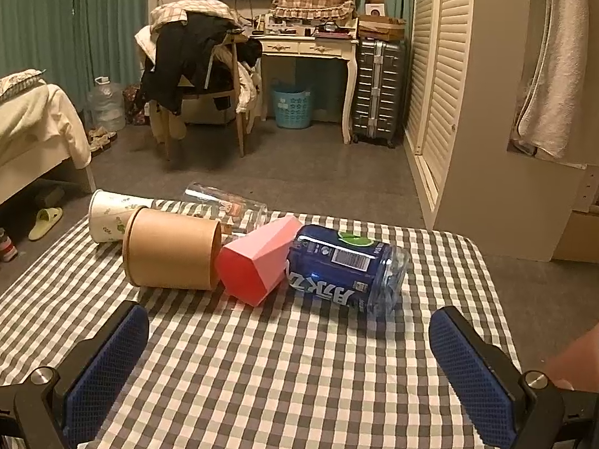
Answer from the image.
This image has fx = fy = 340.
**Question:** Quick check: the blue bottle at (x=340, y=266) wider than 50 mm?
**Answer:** yes

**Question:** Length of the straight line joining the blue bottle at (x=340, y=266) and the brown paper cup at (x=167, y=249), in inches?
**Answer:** roughly 6 in

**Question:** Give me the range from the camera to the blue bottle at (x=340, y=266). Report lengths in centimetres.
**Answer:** roughly 30 cm

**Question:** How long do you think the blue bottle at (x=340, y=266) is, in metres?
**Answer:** roughly 0.11 m

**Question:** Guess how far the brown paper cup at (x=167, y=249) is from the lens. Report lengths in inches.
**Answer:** roughly 12 in

